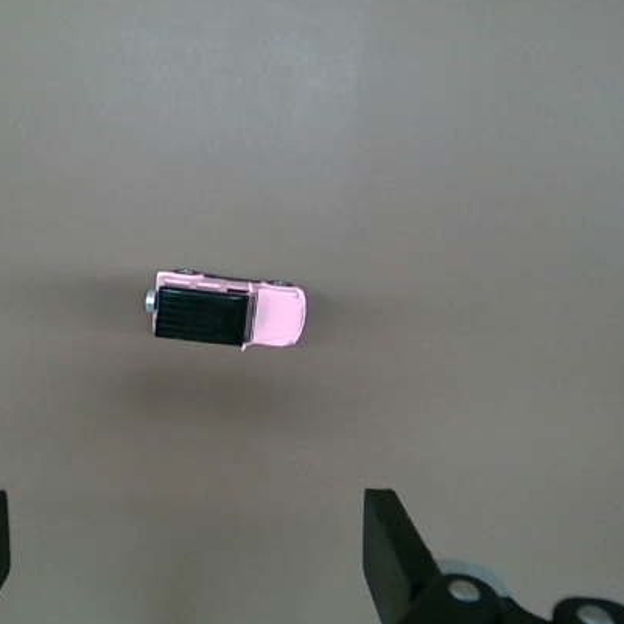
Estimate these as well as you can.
(1) Please find the distance between the small pink jeep toy and the gripper's fingertips. I need it in cm.
Solution: 31.0cm.
